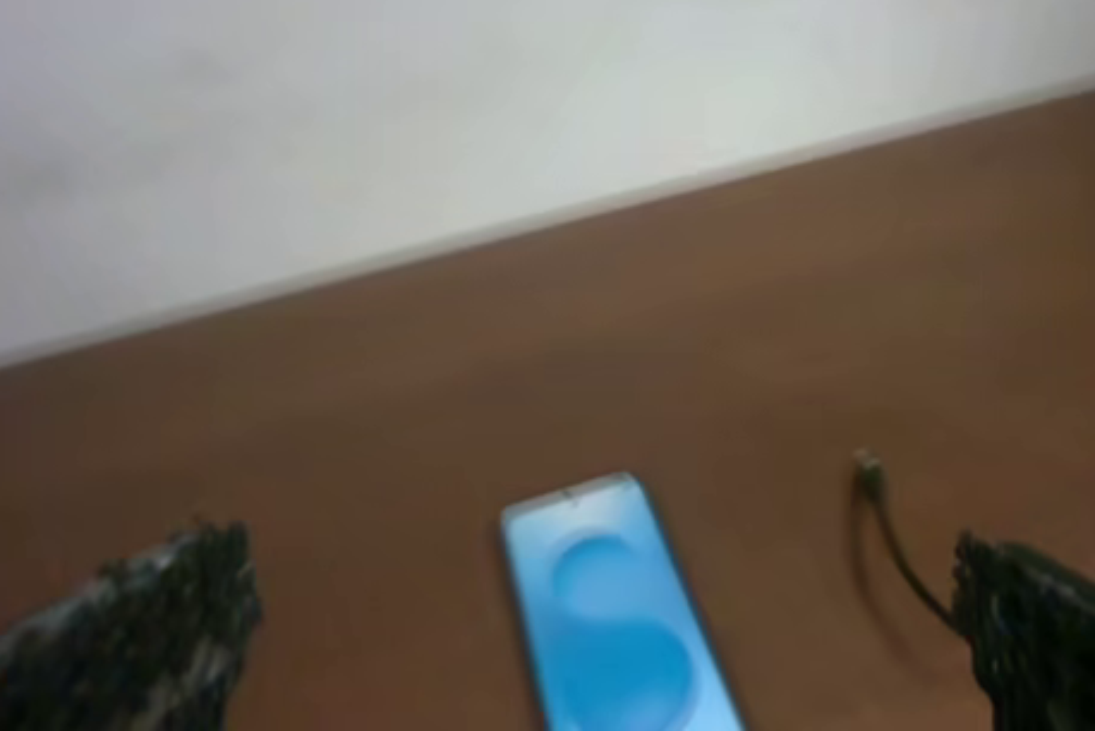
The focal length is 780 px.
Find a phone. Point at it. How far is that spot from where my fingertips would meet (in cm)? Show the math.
Where the fingertips would meet: pixel (614, 576), depth ~ 9.5 cm
Phone: pixel (628, 674), depth ~ 32.9 cm
Forward = object depth - fingertip depth = 32.9 - 9.5 = 23.4 cm
Right of the fingertips ~ 0.4 cm
Down from the fingertips ~ 12.5 cm
Total distance = sqrt(forward**2 + right**2 + down**2) = sqrt(23.4**2 + 0.4**2 + 12.5**2) = 26.5 cm
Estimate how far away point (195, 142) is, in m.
0.506
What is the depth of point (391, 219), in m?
0.585
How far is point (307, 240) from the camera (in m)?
0.571
